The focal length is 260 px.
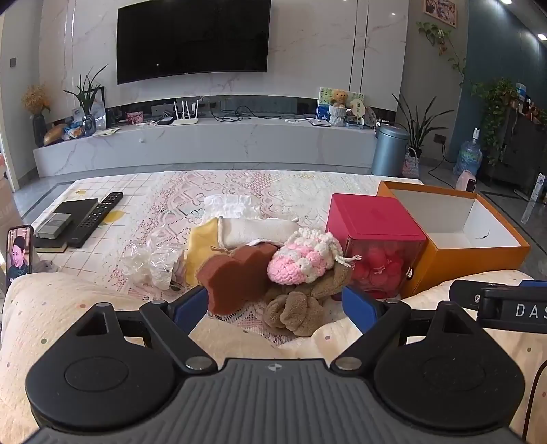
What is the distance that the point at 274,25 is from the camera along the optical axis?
4.828 ft

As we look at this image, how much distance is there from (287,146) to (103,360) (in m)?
1.887

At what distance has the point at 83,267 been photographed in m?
0.369

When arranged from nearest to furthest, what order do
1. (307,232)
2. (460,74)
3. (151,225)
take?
(307,232) → (151,225) → (460,74)

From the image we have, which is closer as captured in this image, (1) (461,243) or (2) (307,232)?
(2) (307,232)

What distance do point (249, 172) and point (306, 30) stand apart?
1593 millimetres

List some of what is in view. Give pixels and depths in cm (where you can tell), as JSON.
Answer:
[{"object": "white cloth", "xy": [256, 229], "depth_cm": 40.2}, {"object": "orange box", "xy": [471, 252], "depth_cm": 29.5}, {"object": "lace tablecloth", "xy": [239, 184]}, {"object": "brown flower-shaped sponge", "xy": [236, 276], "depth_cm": 30.6}, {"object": "phone", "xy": [19, 254]}, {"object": "remote", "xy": [97, 219], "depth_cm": 47.4}]

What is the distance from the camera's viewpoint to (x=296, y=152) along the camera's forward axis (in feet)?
6.087

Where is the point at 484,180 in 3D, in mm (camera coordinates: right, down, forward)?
(2335, -524, 2094)

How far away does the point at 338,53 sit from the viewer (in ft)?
5.339

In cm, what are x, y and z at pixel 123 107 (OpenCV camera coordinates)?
(-129.5, -102.7, 172.6)

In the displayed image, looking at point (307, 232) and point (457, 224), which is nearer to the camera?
point (307, 232)

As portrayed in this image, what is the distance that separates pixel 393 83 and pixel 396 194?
191.5cm

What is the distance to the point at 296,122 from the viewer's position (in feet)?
6.023

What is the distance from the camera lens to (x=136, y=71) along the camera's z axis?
4.849ft

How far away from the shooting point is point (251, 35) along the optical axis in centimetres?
143.7

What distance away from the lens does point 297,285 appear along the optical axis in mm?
308

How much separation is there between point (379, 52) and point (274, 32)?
0.872 meters
